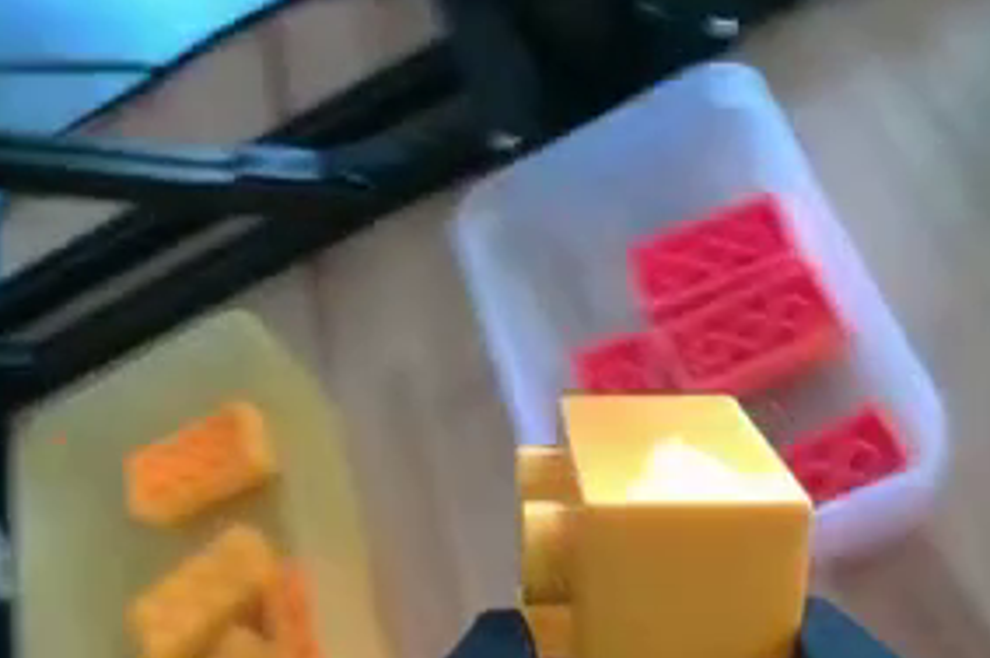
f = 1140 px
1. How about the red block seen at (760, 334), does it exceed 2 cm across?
Yep.
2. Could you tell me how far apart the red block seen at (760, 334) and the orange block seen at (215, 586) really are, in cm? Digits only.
24.4
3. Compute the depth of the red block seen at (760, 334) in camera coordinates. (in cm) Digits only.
42.3
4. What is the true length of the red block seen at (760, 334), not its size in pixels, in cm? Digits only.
6.1
